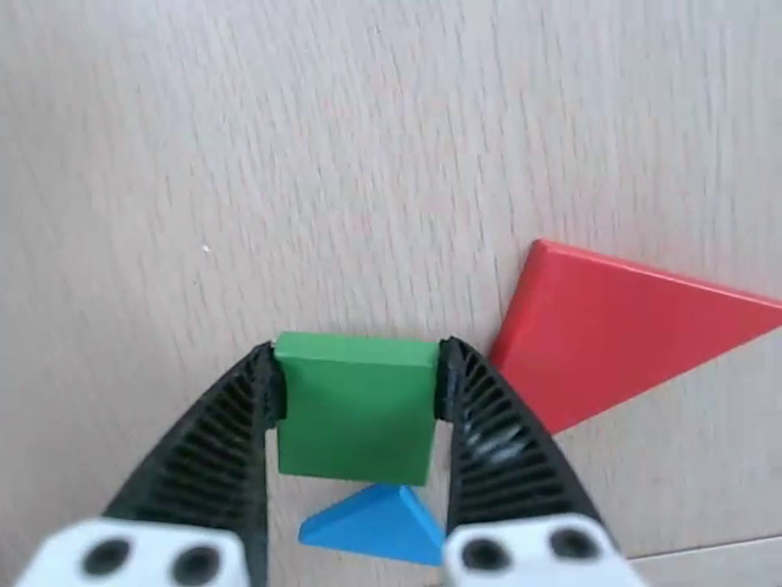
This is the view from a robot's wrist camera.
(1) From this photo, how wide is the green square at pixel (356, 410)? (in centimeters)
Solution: about 3.4cm
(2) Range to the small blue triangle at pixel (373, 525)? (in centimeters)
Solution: about 15.7cm
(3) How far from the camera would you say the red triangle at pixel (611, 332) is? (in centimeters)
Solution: about 14.4cm
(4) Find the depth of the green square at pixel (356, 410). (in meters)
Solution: about 0.129m
